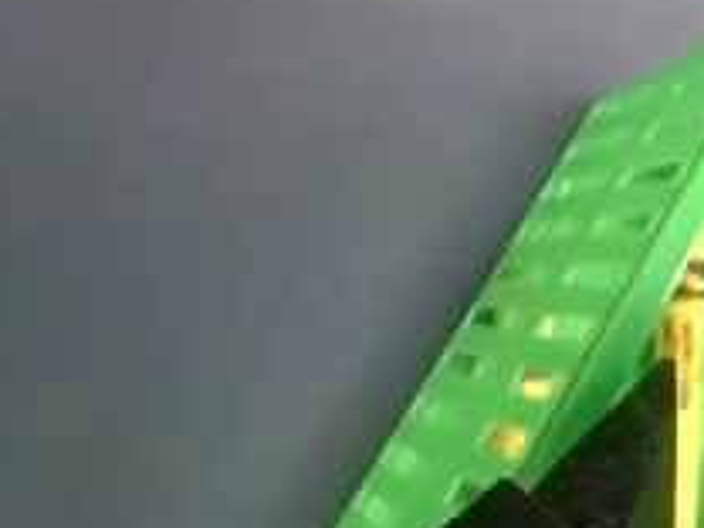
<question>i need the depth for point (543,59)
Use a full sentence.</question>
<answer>Along the camera's viewing axis, point (543,59) is 16.0 centimeters out.</answer>
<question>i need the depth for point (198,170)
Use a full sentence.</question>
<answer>Along the camera's viewing axis, point (198,170) is 14.5 centimeters out.</answer>
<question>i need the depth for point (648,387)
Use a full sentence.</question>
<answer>Along the camera's viewing axis, point (648,387) is 8.9 centimeters out.</answer>
